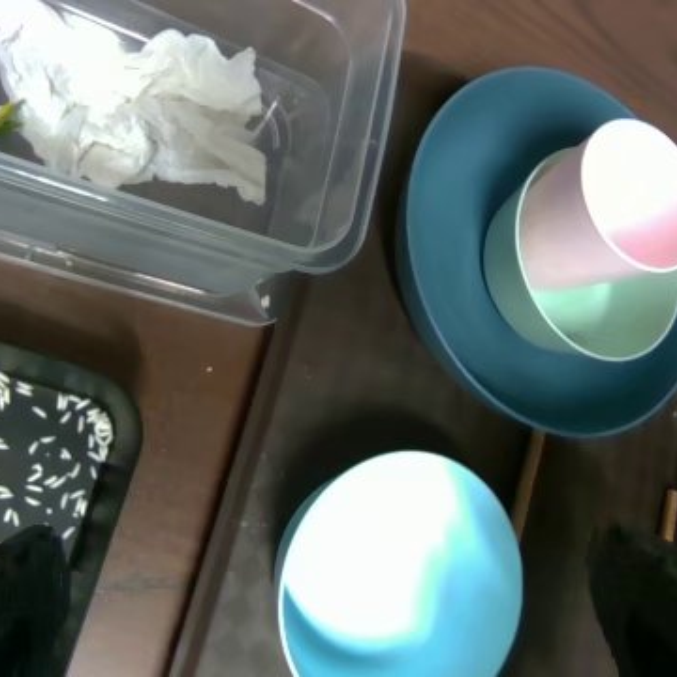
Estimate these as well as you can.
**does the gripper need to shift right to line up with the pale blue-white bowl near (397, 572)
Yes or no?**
yes

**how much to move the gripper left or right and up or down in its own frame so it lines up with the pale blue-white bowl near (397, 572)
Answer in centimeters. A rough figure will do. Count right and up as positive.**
[4, -17]

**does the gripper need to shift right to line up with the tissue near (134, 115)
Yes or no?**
no

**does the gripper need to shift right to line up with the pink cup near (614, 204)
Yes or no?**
yes

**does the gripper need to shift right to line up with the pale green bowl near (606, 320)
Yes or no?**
yes

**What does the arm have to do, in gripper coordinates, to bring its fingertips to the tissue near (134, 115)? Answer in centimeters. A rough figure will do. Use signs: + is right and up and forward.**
[-8, 4, 21]

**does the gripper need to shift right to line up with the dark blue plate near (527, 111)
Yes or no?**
yes

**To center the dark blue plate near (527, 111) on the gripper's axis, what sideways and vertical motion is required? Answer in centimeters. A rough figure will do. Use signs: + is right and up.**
[12, 4]

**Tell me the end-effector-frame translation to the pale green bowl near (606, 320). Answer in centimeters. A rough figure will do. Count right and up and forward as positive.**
[16, -7, 24]

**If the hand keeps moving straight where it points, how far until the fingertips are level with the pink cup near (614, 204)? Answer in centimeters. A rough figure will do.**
23

